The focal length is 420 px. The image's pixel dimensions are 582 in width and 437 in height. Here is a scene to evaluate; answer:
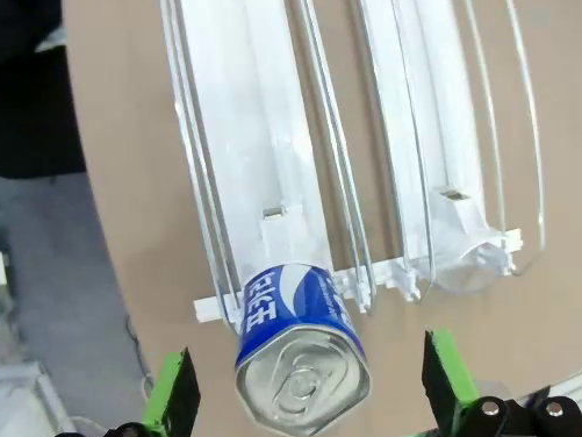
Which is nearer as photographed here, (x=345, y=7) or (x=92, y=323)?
(x=345, y=7)

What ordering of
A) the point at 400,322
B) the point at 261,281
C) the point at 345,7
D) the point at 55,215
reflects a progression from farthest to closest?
the point at 55,215 > the point at 400,322 > the point at 345,7 > the point at 261,281

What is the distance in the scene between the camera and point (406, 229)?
27.9 cm

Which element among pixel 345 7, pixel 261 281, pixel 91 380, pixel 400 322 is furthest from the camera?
pixel 91 380

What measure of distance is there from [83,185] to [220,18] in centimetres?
106.2

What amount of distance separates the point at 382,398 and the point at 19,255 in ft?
4.228

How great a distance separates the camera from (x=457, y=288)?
0.979 ft

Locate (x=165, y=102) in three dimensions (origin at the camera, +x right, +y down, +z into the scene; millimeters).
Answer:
(-82, -76, 259)

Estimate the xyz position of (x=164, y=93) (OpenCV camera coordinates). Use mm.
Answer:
(-83, -82, 258)

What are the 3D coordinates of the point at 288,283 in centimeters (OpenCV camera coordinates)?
(-0.1, 2.8, 17.9)

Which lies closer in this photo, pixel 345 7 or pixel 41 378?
pixel 345 7

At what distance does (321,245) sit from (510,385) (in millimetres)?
226

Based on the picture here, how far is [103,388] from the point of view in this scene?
1281mm

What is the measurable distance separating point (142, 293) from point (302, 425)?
6.89 inches

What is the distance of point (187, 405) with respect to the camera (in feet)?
0.405

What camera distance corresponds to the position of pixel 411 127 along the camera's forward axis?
0.267 metres

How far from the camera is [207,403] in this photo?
1.000 ft

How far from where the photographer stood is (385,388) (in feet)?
1.025

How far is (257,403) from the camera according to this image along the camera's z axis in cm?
14.8

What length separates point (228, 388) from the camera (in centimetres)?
30.3

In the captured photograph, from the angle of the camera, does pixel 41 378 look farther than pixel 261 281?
Yes

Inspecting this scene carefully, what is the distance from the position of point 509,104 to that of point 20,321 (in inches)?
59.42

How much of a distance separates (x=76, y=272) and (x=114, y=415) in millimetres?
549
